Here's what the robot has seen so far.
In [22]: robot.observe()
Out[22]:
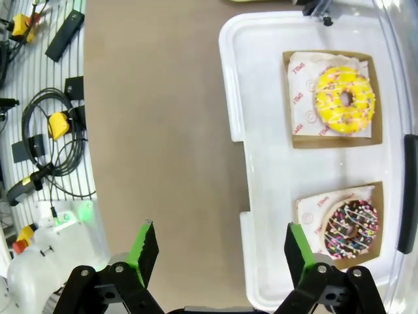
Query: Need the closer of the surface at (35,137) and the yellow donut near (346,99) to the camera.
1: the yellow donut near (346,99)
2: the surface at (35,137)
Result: 1: the yellow donut near (346,99)
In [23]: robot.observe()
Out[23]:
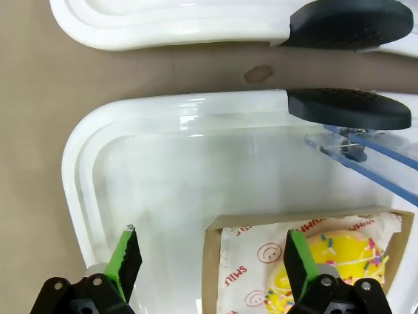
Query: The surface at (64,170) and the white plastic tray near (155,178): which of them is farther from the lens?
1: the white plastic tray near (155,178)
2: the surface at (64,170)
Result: 1: the white plastic tray near (155,178)
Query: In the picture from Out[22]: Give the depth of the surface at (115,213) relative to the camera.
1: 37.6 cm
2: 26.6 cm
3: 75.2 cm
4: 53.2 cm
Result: 1: 37.6 cm
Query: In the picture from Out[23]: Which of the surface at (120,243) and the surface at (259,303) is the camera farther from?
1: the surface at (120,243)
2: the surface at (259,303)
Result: 2: the surface at (259,303)
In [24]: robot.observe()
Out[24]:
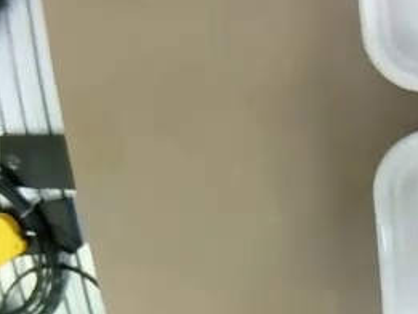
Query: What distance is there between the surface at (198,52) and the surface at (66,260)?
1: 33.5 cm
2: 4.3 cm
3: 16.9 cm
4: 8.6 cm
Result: 1: 33.5 cm
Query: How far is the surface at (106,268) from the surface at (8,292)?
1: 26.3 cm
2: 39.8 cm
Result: 1: 26.3 cm
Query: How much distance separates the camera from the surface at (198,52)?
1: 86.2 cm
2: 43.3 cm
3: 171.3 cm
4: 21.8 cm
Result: 2: 43.3 cm
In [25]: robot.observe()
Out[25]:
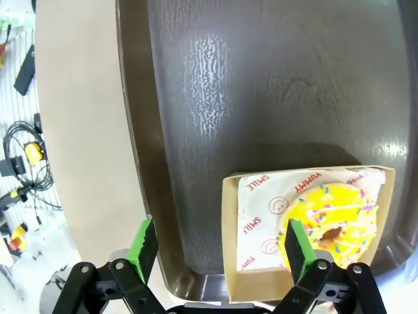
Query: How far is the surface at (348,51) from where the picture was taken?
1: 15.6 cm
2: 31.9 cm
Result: 2: 31.9 cm
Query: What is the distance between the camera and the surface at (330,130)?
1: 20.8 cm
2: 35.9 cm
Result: 2: 35.9 cm
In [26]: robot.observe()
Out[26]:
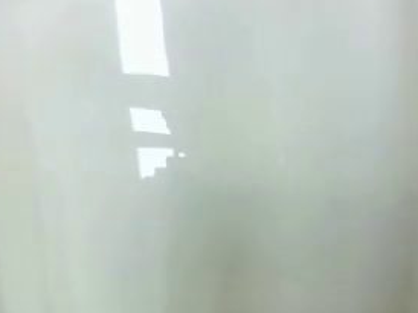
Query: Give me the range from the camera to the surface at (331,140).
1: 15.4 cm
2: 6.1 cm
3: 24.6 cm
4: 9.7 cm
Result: 1: 15.4 cm
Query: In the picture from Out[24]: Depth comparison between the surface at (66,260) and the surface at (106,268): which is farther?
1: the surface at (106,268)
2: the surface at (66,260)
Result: 2: the surface at (66,260)
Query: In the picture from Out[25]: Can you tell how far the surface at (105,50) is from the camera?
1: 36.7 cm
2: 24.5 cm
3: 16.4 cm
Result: 1: 36.7 cm
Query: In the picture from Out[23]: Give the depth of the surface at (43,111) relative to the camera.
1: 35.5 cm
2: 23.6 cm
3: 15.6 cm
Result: 3: 15.6 cm
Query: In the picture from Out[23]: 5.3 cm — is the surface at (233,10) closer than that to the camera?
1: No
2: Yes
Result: 1: No
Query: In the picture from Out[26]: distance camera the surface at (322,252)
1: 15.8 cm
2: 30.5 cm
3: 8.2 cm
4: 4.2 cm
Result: 1: 15.8 cm
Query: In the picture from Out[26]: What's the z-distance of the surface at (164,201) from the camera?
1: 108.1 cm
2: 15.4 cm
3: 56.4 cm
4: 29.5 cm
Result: 2: 15.4 cm
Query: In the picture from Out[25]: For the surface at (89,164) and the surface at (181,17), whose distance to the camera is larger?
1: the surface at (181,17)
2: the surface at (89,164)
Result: 2: the surface at (89,164)
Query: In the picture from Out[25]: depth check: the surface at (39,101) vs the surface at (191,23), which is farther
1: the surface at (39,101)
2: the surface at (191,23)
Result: 1: the surface at (39,101)
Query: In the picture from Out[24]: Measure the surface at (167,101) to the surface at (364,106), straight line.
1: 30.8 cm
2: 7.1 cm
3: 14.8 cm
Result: 3: 14.8 cm
